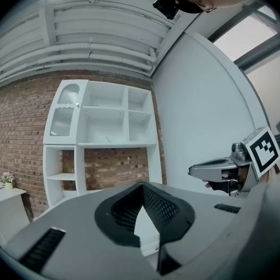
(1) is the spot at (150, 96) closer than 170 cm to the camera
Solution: Yes
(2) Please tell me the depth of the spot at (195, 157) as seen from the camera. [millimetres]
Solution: 745 mm
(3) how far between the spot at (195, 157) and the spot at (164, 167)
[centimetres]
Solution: 50.7 cm
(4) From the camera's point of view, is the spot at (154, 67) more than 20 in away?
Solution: Yes
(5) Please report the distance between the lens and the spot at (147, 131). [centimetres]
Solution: 95.0 cm
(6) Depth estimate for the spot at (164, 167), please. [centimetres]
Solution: 114.5 cm
